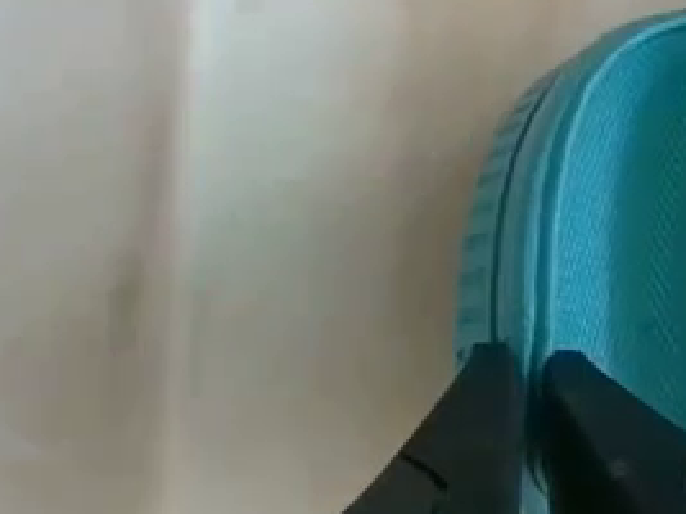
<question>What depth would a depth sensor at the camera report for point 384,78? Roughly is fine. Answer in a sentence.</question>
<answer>The distance between the lens and point 384,78 is 17 centimeters.</answer>
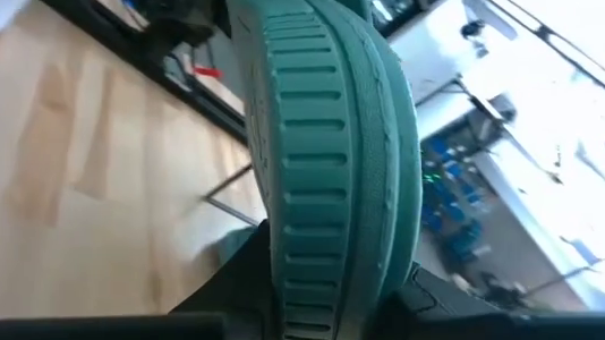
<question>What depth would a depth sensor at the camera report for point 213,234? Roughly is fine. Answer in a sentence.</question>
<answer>The distance between the lens and point 213,234 is 50 centimeters.</answer>
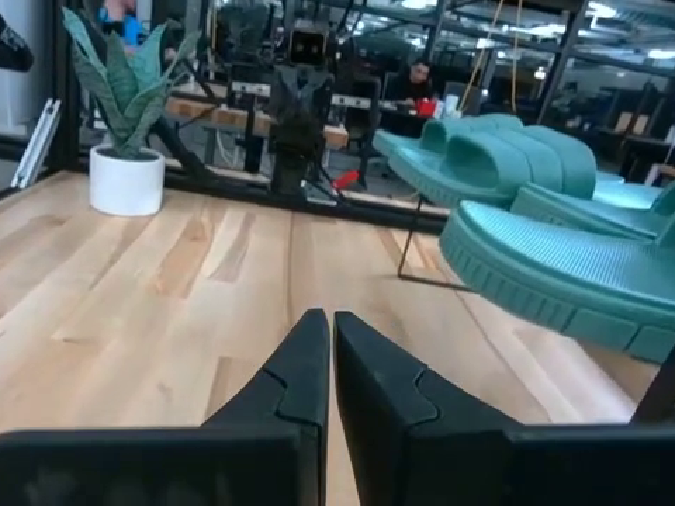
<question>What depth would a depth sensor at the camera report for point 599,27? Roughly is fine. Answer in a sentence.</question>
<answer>The distance between the lens and point 599,27 is 423 centimeters.</answer>
